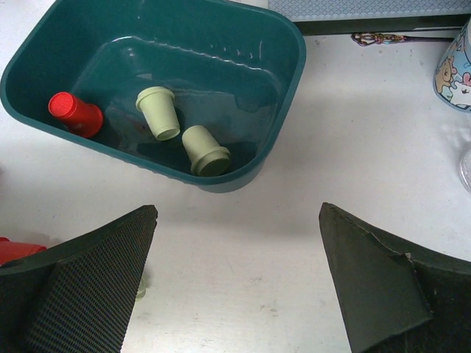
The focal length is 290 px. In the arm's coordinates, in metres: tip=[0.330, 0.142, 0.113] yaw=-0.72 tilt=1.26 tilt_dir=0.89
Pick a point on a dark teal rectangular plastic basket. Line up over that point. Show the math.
Dark teal rectangular plastic basket: pixel (229, 58)
Spot straight below the gripper: (246, 244)
Error right in the image ≈ -0.013 m
Error up in the image ≈ 0.188 m
Image right, in the arm's axes = (cos(yaw), sin(yaw)) = (cos(-0.72), sin(-0.72)) = (0.752, -0.659)
Image up, in the arm's axes = (-sin(yaw), cos(yaw)) = (0.659, 0.752)
Move = error right × image right + error up × image up = -0.013 × (0.752, -0.659) + 0.188 × (0.659, 0.752) = (0.114, 0.150) m
Target = tip + move = (0.330, 0.142) + (0.114, 0.150) = (0.444, 0.292) m
Length of the move = √(0.114² + 0.150²) = 0.188 m
Already lined up (within 0.02 m)? 0.188 ≥ 0.02, so no
